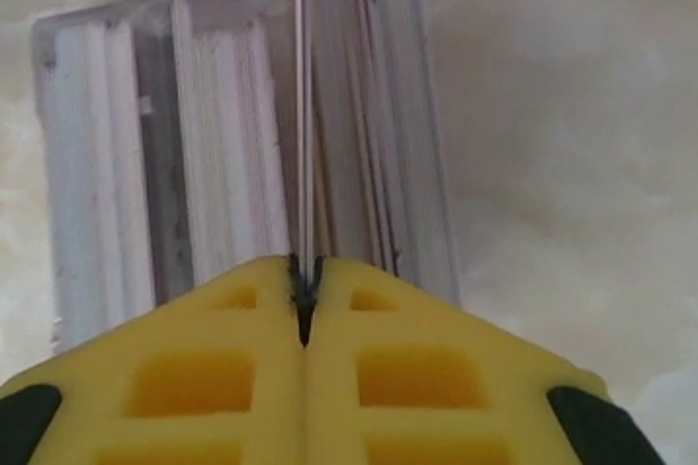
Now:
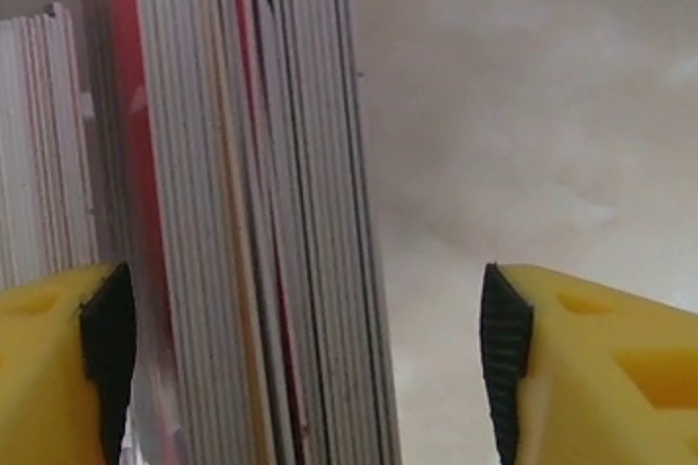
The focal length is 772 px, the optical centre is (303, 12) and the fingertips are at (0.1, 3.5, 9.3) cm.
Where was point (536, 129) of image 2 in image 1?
[605, 135]
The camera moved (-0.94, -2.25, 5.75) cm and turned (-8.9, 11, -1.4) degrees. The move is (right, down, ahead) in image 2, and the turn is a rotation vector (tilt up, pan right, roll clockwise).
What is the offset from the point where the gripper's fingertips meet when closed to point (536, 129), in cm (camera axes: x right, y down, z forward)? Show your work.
In image 1: (605, 135)
Lens distortion: small
With the camera's turn undone = (605, 135) rotated by (8.9, -11, 1.4) degrees = (440, 16)
Shift in y = 16 - 129 = -113 px
Pixels from centre = 16 - 12 = 4 px
Depth = (focal length * move down - pixels from centre * move ahead) / shift = (772 * (-2.25) - 4 * 5.75) / (-113) = (-1737 - 23) / (-113) = -1760 / (-113) = 15.6 cm
Right of the camera = (x - centre x) * depth / focal length = (536 - 303) * 15.6 / 772 = 4.7 cm
Down from the camera = (y - centre y) * depth / focal length = (129 - 12) * 15.6 / 772 = 2.4 cm
Offset = (right, down, depth) - fingertips = (4.7, 2.4, 15.6) - (0.1, 3.5, 9.3) = (4.6, -1.1, 6.3) cm
Is that point where the fingertips would close? no
